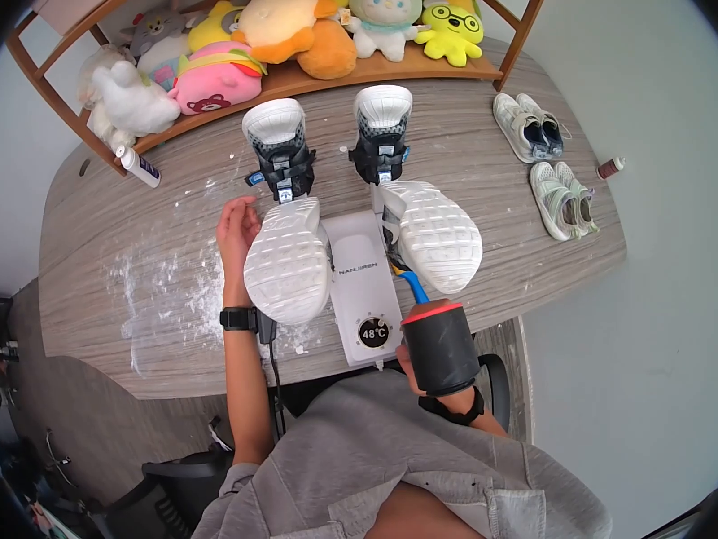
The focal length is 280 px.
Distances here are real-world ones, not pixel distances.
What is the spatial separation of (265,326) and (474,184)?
465 mm

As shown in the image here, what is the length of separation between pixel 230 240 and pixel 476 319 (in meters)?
0.435

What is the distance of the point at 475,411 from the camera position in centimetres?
33.8

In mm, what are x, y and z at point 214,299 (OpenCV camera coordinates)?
(-259, 55, 445)

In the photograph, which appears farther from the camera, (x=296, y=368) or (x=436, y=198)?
(x=296, y=368)

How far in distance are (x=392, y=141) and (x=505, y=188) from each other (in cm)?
33.3

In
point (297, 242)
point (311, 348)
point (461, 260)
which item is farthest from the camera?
point (311, 348)

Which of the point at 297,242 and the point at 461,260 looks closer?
the point at 461,260

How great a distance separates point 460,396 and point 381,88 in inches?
15.88

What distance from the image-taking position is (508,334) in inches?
50.76

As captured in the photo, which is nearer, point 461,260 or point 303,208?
point 461,260

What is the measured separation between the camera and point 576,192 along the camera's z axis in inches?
17.63

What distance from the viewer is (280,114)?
0.239 m

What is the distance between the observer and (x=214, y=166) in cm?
48.0

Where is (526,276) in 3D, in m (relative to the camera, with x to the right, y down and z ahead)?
(0.337, 0.015, 0.481)

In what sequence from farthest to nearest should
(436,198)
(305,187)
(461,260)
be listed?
1. (305,187)
2. (436,198)
3. (461,260)

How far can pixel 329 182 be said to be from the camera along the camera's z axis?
0.485 m

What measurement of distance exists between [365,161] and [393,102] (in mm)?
95

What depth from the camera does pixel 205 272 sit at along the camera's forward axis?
0.451 metres

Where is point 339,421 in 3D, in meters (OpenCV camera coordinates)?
(-0.031, 0.233, 0.378)

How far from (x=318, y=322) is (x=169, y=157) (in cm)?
50.3

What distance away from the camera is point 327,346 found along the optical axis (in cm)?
44.4

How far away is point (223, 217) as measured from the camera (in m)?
0.402
